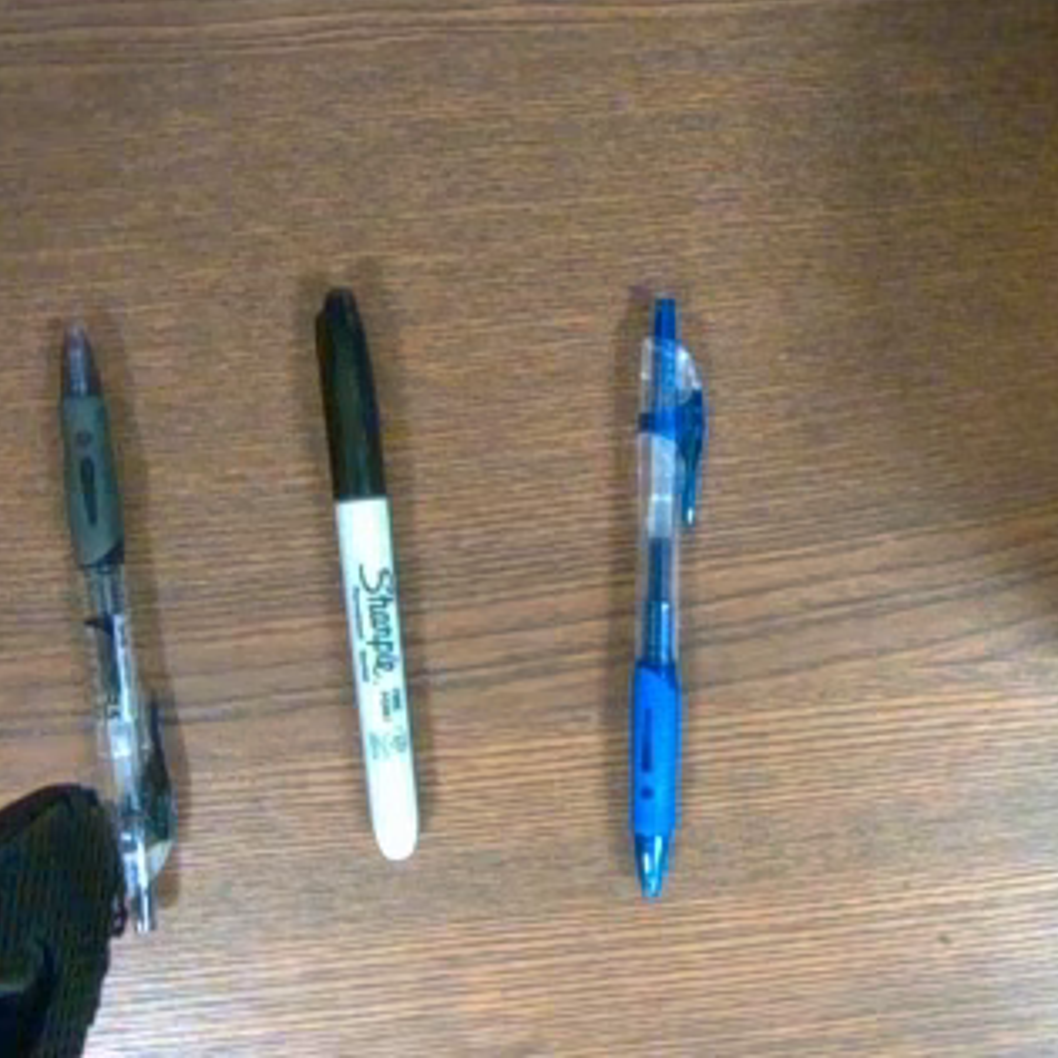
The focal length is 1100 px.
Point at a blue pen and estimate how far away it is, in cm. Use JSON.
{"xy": [673, 401], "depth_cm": 26.5}
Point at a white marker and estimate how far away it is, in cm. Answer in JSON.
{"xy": [344, 354], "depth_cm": 26.0}
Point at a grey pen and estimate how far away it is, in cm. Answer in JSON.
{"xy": [129, 723], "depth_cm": 26.0}
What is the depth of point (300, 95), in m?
0.27
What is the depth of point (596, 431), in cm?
27.1
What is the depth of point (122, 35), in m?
0.27
